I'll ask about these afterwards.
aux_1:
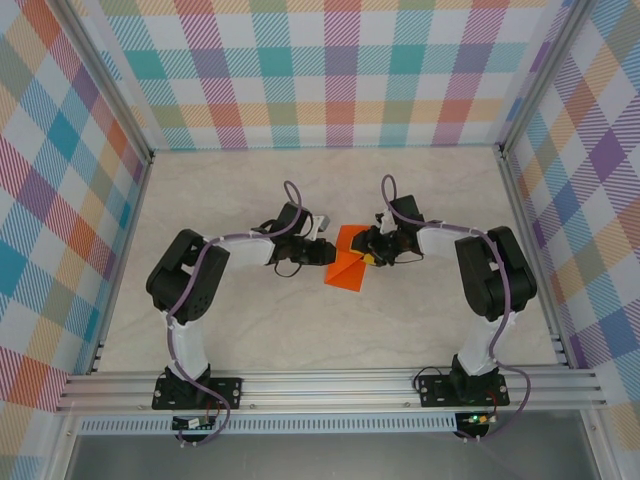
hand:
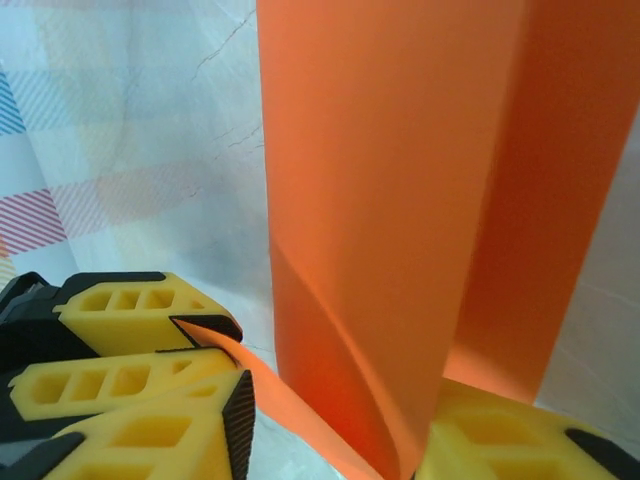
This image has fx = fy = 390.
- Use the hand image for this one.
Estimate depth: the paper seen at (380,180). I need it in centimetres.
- ~7.9 centimetres
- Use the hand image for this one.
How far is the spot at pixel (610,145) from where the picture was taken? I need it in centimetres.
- ~6.2 centimetres
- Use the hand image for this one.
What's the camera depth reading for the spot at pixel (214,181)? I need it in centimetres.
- ~16.8 centimetres
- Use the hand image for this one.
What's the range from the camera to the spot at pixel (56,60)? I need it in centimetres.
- ~30.2 centimetres
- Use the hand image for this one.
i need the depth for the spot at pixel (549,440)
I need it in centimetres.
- ~5.9 centimetres
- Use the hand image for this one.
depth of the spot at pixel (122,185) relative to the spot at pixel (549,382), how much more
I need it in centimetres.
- ~19.2 centimetres
